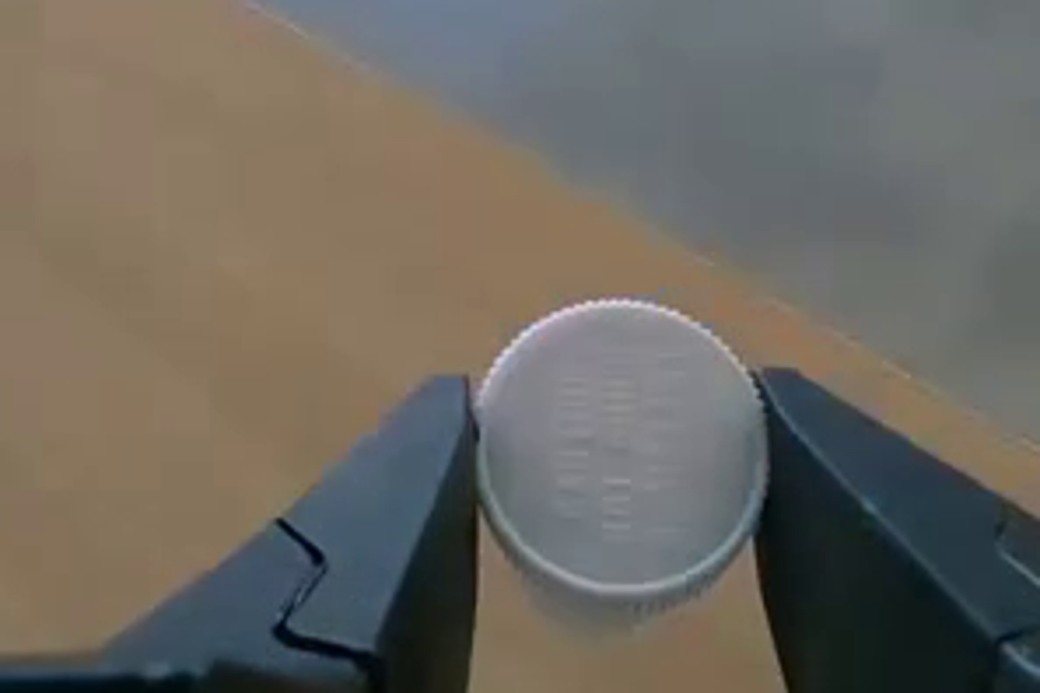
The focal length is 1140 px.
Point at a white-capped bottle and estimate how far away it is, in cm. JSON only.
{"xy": [618, 446], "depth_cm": 9.7}
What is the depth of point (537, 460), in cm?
9.7
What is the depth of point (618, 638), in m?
0.207
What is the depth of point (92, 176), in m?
0.267
